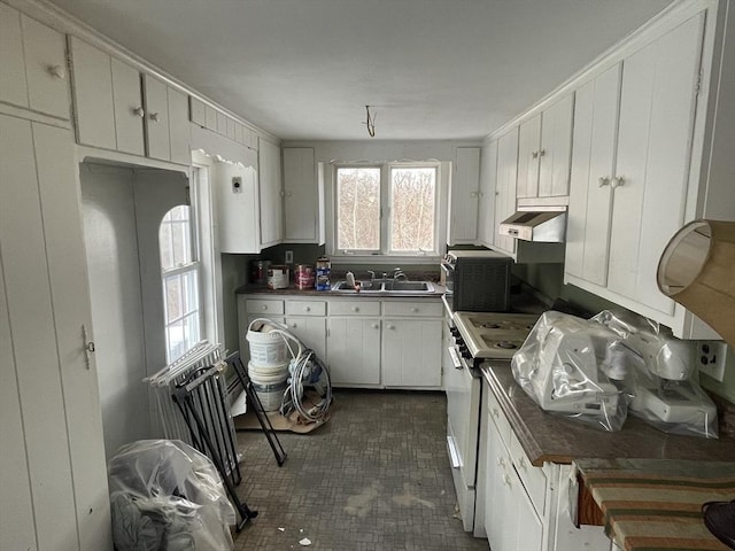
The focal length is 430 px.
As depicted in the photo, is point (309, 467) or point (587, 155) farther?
point (309, 467)

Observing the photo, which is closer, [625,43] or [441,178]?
[625,43]

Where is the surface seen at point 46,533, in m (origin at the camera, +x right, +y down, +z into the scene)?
(-1.00, 0.80, 1.32)

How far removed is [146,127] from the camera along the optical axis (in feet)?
5.87

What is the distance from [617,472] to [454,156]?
9.81ft

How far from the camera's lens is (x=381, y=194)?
4.12 m

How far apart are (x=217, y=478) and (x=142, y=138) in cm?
161

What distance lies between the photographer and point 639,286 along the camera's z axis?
1378mm

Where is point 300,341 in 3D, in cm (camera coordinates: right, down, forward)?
(-57, 56, 363)

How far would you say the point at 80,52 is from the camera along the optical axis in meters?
1.41

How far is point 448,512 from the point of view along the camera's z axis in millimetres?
2314

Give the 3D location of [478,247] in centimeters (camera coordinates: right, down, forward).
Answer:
(105, -27, 402)

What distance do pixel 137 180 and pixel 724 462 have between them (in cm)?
264

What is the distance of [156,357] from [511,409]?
6.41 feet

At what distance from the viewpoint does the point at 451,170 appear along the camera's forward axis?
3719 millimetres

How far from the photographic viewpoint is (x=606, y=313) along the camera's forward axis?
1.71 metres

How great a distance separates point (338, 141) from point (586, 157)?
2.39 m

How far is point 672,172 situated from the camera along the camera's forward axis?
1215mm

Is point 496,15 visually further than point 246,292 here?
No

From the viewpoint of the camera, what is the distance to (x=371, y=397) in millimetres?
3699

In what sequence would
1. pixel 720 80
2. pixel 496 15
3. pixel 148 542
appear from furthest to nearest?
pixel 148 542 → pixel 496 15 → pixel 720 80

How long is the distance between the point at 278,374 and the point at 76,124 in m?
2.31

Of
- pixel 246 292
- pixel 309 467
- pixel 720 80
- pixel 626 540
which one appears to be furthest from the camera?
pixel 246 292
